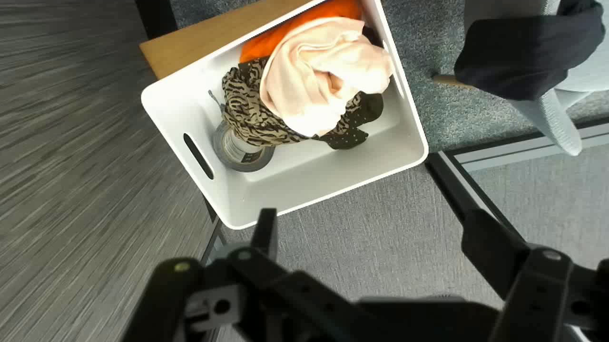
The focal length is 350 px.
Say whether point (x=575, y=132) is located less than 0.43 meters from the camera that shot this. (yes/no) No
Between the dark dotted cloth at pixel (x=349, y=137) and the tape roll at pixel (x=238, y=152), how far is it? Close to 23.6 centimeters.
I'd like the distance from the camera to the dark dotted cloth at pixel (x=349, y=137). 66.9 centimeters.
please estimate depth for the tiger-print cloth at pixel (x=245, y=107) Roughly 63.9 centimeters from the viewpoint.
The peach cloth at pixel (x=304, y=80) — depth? Roughly 50.8 centimeters from the viewpoint.
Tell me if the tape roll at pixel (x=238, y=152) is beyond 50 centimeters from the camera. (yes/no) Yes
